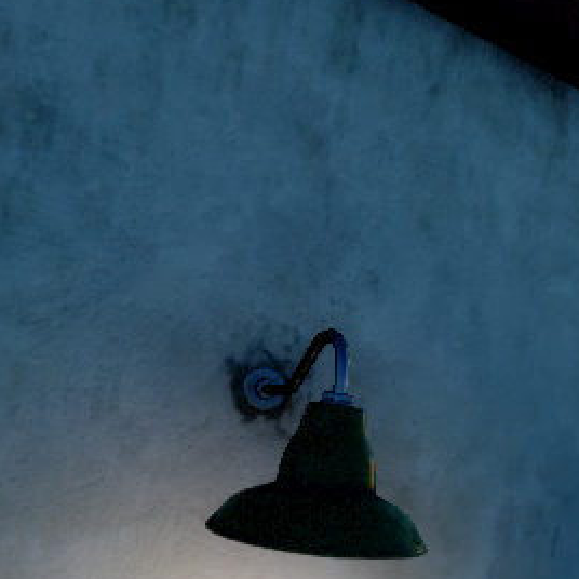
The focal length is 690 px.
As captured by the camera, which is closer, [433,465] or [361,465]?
[361,465]

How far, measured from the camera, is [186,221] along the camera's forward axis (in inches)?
75.6

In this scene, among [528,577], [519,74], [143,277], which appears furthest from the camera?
[519,74]

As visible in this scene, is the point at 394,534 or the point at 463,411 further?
the point at 463,411

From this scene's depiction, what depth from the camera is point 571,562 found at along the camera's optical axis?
7.35ft

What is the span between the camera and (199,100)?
1972 mm

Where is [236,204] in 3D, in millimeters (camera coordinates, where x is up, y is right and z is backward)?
(208, -122, -1972)

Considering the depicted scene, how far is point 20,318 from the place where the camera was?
176 cm

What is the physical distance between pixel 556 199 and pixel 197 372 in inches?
53.3

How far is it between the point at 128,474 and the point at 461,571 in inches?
42.7

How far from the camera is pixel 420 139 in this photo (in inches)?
86.2

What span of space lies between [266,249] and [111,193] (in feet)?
1.29

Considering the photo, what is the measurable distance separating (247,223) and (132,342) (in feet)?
1.43

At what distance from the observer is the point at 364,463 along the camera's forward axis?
1.36 m

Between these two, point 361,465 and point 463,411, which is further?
point 463,411

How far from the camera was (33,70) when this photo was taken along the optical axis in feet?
6.07

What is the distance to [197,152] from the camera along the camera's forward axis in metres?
1.95

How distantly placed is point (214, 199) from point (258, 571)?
100 cm

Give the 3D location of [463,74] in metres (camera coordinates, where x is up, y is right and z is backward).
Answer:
(0.65, 0.55, -2.27)

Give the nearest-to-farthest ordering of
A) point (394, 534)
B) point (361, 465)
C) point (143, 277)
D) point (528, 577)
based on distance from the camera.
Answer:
1. point (394, 534)
2. point (361, 465)
3. point (143, 277)
4. point (528, 577)

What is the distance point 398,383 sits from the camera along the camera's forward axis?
6.81 ft

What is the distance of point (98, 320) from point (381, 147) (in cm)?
94

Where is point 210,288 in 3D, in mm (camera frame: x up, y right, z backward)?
(-10, -192, -1921)
